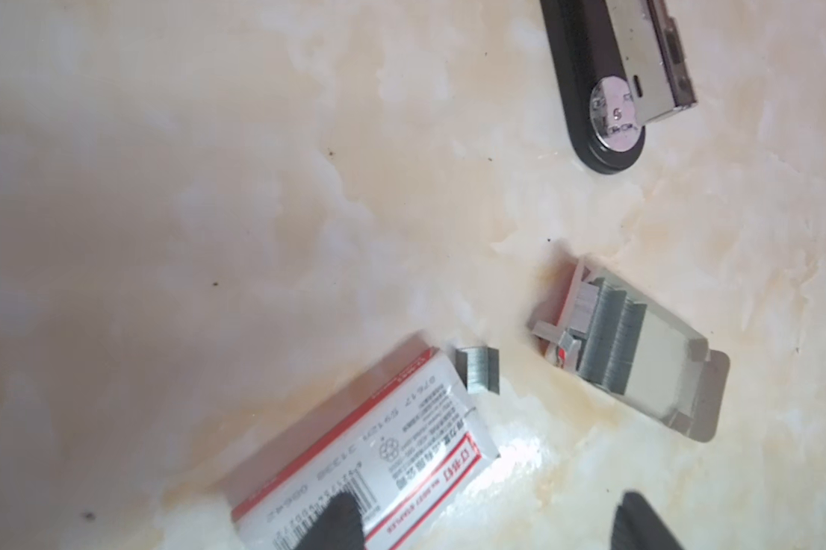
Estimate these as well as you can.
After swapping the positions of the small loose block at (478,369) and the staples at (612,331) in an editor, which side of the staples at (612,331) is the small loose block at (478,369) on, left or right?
Right

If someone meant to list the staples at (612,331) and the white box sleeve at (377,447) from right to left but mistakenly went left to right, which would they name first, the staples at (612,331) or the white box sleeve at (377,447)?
The white box sleeve

